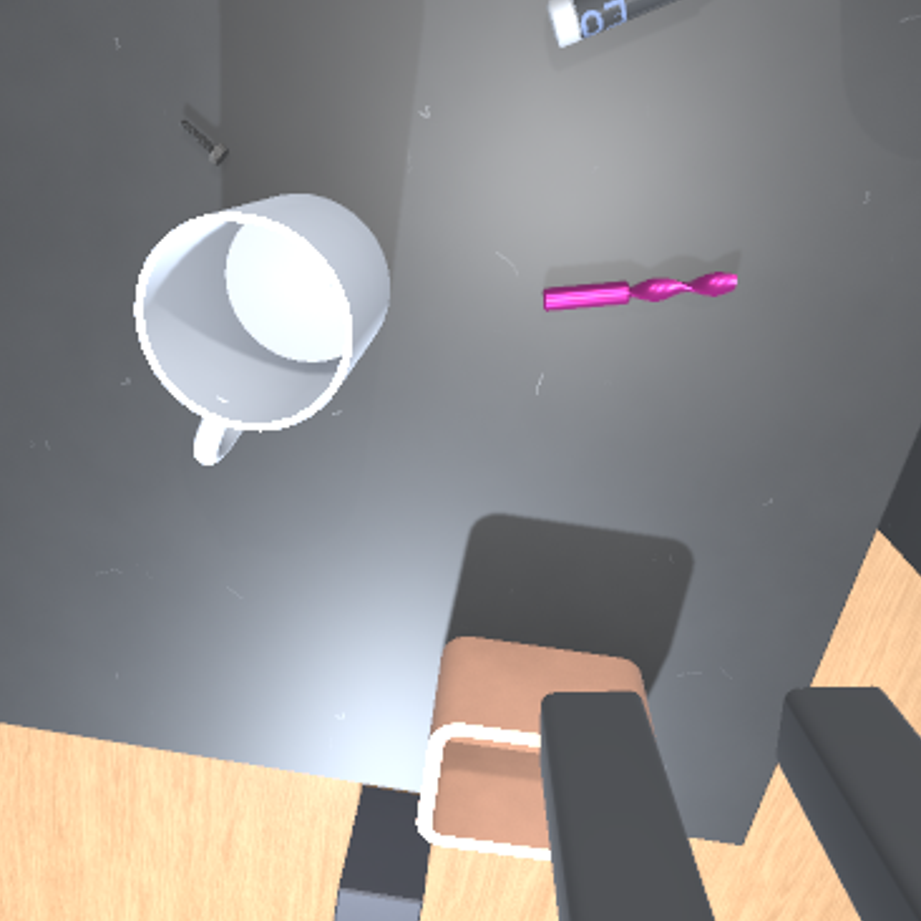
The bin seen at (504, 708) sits 315 mm from the gripper's fingertips.
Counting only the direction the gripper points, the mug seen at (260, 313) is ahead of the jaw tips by 311 mm.
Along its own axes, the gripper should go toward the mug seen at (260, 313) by 132 mm to the left and 9 mm up.
